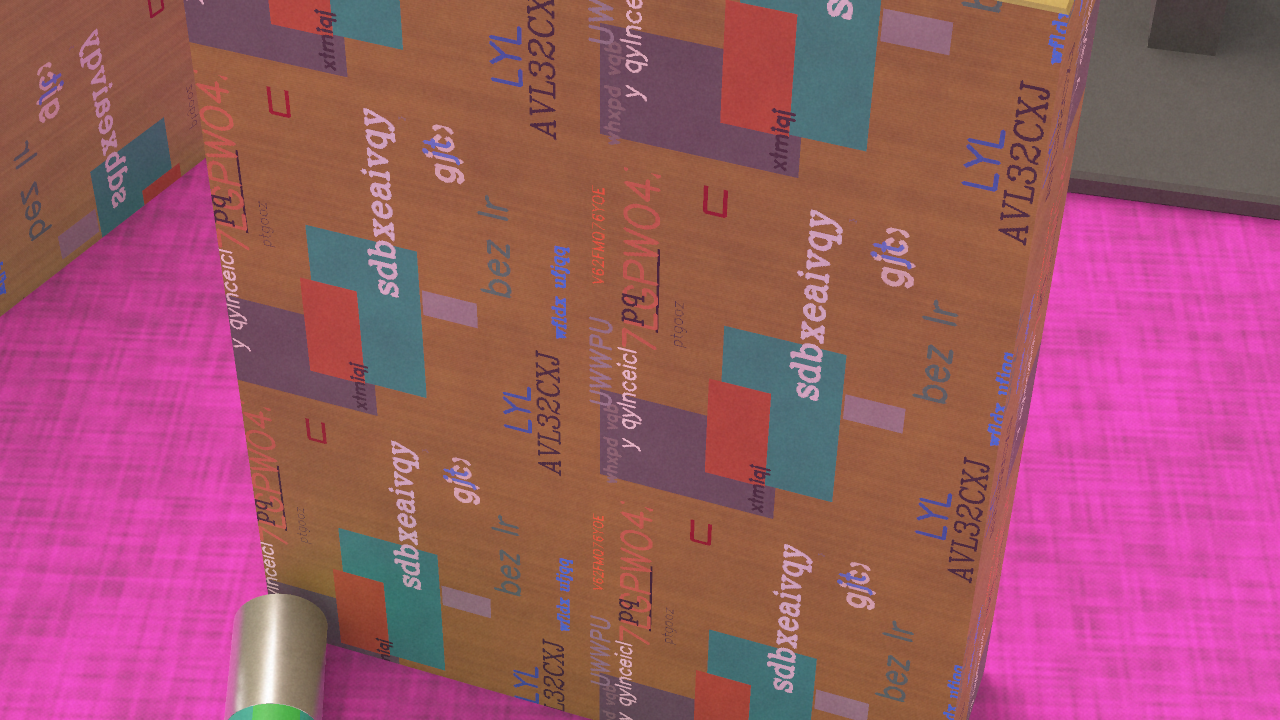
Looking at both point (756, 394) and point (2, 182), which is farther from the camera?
point (2, 182)

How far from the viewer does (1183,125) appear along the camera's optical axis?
32.82 inches

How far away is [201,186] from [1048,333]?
297 mm

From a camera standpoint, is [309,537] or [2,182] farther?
[2,182]

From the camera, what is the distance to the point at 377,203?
1.782ft

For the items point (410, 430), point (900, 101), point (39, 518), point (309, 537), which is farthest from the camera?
point (39, 518)

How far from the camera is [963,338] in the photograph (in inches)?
20.06

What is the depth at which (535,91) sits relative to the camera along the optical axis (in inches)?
19.89

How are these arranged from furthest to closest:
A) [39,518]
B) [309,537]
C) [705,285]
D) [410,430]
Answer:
1. [39,518]
2. [309,537]
3. [410,430]
4. [705,285]

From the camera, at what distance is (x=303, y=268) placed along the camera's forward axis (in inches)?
22.28

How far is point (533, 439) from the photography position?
57.8 centimetres

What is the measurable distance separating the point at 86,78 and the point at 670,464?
0.290m

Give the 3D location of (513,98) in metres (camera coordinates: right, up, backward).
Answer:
(-0.028, 0.057, -0.509)

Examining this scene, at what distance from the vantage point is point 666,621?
60.6 cm

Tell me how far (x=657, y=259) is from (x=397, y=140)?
0.213 feet

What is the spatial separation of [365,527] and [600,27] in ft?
0.617

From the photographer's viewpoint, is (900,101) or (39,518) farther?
(39,518)

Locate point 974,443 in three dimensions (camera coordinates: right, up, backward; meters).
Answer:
(0.076, -0.019, -0.528)

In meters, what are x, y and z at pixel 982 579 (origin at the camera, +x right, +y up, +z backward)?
(0.084, -0.054, -0.574)

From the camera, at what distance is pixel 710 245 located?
1.696 feet

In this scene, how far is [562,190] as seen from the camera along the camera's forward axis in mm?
521

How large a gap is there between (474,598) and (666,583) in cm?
6.0

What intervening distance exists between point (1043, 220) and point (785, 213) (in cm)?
5.5
